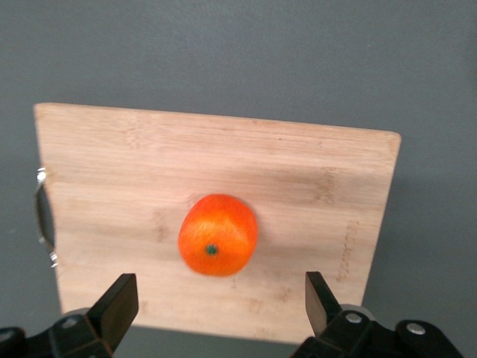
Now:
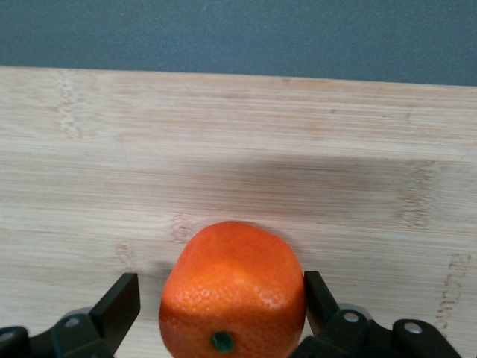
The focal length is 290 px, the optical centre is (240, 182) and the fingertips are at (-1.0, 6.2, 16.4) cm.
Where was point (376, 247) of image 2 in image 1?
[305, 215]
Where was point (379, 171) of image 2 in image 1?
[306, 172]
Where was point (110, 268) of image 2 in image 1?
[149, 226]
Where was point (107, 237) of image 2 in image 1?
[149, 207]
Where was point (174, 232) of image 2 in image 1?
[189, 205]
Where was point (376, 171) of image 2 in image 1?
[304, 172]
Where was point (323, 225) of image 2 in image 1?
[275, 202]
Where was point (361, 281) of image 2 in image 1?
[298, 236]
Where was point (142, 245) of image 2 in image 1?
[170, 212]
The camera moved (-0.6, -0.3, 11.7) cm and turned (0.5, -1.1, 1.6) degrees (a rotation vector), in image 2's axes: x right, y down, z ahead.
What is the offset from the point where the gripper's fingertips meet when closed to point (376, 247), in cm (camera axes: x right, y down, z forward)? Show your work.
Same point in image 1: (305, 215)
Lens distortion: small
Corrected for the turn = (305, 215) rotated by (-0.5, 1.1, -1.6) degrees = (312, 216)
Parallax in x = 312 - 376 = -64 px
Pixels from centre = 312 - 240 = 72 px
Depth = (focal length * move right - pixels from centre * move ahead) / parallax = (290 * (-0.6) - 72 * 11.7) / (-64) = (-174 - 842.4) / (-64) = -1016.4 / (-64) = 15.9 cm
Right of the camera = (x - centre x) * depth / focal length = (376 - 240) * 15.9 / 290 = 7.5 cm
Down from the camera = (y - centre y) * depth / focal length = (247 - 182) * 15.9 / 290 = 3.6 cm
Offset = (right, down, depth) - fingertips = (7.5, 3.6, 15.9) - (-1.0, 6.2, 16.4) = (8.5, -2.6, -0.5) cm
Between the fingers? no
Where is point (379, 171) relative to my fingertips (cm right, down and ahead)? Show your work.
Same point in image 1: (306, 172)
Lens distortion: small
Corrected for the turn = (306, 172) rotated by (-0.5, 1.1, -1.6) degrees = (312, 173)
Parallax in x = 312 - 379 = -67 px
Pixels from centre = 312 - 240 = 72 px
Depth = (focal length * move right - pixels from centre * move ahead) / parallax = (290 * (-0.6) - 72 * 11.7) / (-67) = (-174 - 842.4) / (-67) = -1016.4 / (-67) = 15.2 cm
Right of the camera = (x - centre x) * depth / focal length = (379 - 240) * 15.2 / 290 = 7.3 cm
Down from the camera = (y - centre y) * depth / focal length = (171 - 182) * 15.2 / 290 = -0.6 cm
Offset = (right, down, depth) - fingertips = (7.3, -0.6, 15.2) - (-1.0, 6.2, 16.4) = (8.3, -6.8, -1.2) cm
Between the fingers? no
